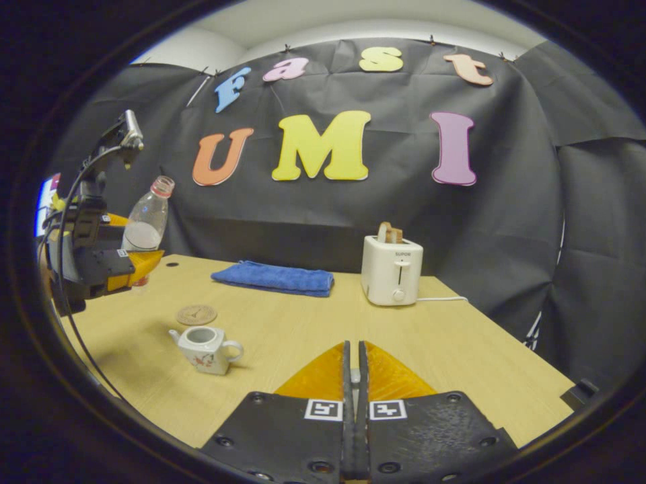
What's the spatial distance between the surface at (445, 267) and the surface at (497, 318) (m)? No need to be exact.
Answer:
0.34 m
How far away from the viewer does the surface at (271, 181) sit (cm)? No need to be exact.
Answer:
81 cm
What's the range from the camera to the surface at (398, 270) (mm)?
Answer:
485 mm
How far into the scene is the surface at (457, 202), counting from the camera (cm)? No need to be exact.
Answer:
64 cm
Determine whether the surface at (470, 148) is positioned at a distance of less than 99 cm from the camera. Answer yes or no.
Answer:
Yes
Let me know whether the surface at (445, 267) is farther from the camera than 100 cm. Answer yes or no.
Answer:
No
